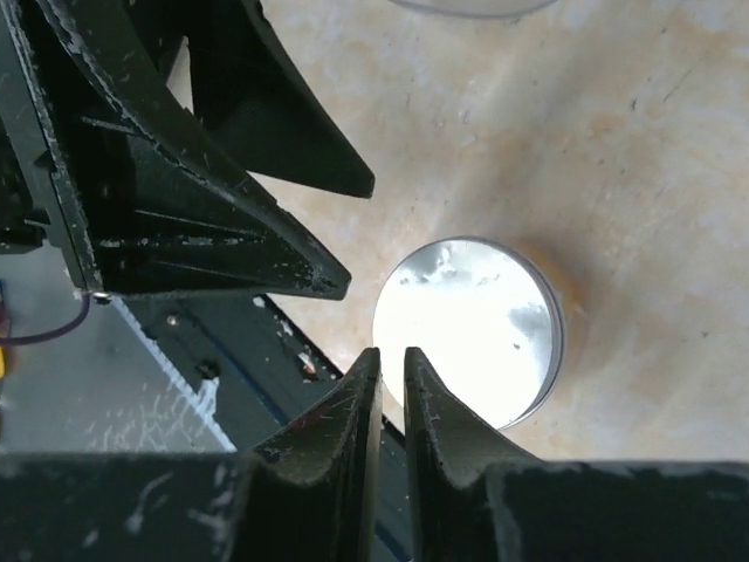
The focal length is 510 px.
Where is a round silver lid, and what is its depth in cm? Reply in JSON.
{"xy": [466, 307], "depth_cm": 20.7}
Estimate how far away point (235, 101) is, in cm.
19.8
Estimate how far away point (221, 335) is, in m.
0.40
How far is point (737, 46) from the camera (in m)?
0.21
